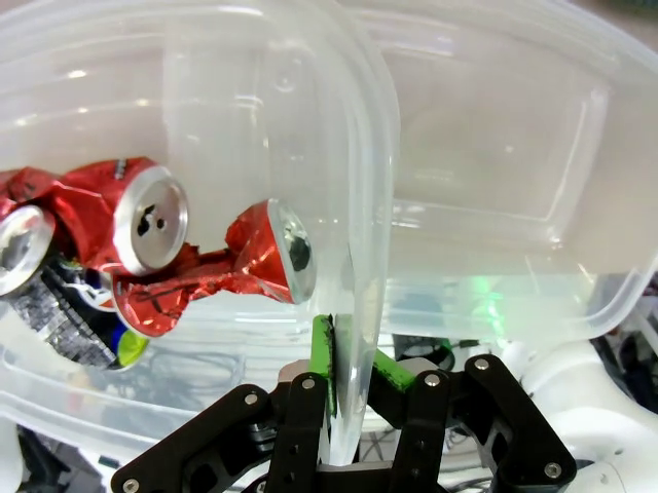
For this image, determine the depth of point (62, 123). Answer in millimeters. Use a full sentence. Seen from the camera, point (62, 123) lies at a depth of 220 mm.
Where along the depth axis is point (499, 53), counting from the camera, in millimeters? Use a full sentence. Point (499, 53) appears at a camera distance of 223 mm.
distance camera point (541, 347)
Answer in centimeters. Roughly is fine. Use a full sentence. Point (541, 347) sits 38 cm from the camera.
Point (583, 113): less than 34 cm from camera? Yep
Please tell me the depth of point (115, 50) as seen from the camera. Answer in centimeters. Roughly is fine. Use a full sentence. The camera sees point (115, 50) at a depth of 20 cm.
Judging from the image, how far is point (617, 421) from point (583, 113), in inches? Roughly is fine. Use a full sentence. Going straight from point (617, 421) to point (583, 113) covers 12 in.
